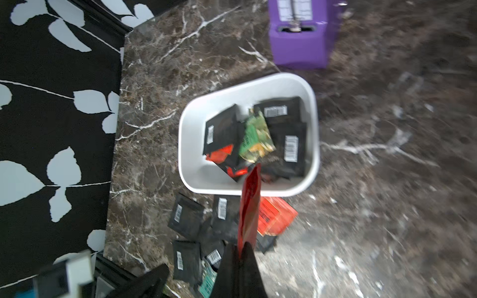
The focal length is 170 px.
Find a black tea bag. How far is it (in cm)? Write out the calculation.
Position in the image: (187, 210)
Endpoints: (181, 234), (191, 200)
Size in the image = sqrt((191 - 181)^2 + (234 - 200)^2) = 35 px
Real size ≈ 7.8 cm
Distance from the camera = focal length * real size / size in the image = 170 * 7.8 / 35 = 37.9 cm
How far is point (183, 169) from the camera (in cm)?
32.1
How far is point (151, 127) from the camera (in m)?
0.475
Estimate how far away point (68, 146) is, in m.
0.489
